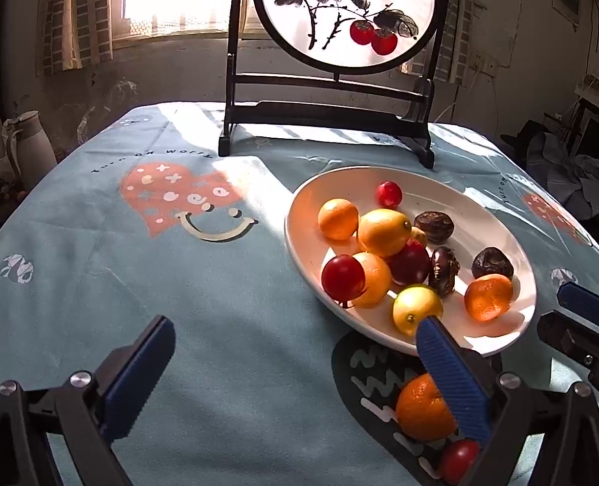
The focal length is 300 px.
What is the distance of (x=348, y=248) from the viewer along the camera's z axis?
27.5 centimetres

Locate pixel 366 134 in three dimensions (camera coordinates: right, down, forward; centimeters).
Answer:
(13.7, -21.8, 56.7)

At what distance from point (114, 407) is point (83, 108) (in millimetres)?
1302

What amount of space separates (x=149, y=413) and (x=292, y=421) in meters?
0.089

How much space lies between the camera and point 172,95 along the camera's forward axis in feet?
3.110

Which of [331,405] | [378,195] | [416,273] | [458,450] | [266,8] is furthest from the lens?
[266,8]

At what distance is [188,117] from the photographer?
1.735ft

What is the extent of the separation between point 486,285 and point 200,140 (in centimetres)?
44.1

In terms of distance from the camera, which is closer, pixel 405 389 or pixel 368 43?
pixel 405 389

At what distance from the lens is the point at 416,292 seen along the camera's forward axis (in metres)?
0.195

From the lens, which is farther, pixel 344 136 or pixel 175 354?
pixel 344 136

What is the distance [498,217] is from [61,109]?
146.1cm

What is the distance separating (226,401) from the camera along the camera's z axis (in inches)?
6.46

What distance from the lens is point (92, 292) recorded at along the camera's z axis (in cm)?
20.1

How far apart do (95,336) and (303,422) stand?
15.7 cm

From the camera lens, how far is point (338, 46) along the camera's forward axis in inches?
16.02

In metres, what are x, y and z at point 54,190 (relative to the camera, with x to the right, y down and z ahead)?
(-0.308, -0.063, 0.280)

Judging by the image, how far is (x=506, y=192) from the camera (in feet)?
1.396

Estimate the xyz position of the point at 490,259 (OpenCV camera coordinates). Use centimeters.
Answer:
(18.9, 1.8, 25.5)

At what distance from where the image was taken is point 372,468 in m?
0.139

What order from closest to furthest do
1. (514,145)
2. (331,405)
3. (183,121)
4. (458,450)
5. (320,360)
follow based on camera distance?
(458,450) < (331,405) < (320,360) < (183,121) < (514,145)

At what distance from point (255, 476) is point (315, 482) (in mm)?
34

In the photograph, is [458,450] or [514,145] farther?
[514,145]
